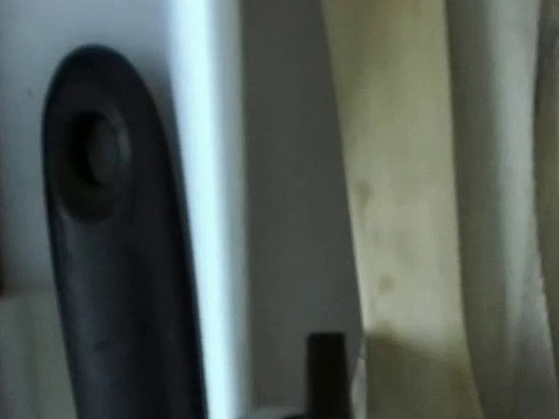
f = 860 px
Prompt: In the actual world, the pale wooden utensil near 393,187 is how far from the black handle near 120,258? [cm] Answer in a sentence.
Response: The Euclidean distance from the pale wooden utensil near 393,187 to the black handle near 120,258 measures 5.6 cm.

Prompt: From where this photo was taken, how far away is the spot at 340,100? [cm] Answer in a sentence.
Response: The range from the camera to the spot at 340,100 is 16.3 cm.

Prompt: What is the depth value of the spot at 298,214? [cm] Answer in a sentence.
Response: The spot at 298,214 sits 19.0 cm from the camera.

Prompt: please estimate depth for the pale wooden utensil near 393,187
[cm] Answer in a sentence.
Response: The pale wooden utensil near 393,187 sits 16.2 cm from the camera.

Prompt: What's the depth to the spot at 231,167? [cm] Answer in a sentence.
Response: In camera coordinates, the spot at 231,167 has a depth of 15.4 cm.

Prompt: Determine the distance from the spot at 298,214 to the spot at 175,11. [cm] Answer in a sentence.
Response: The segment joining the spot at 298,214 and the spot at 175,11 has a length of 5.1 cm.

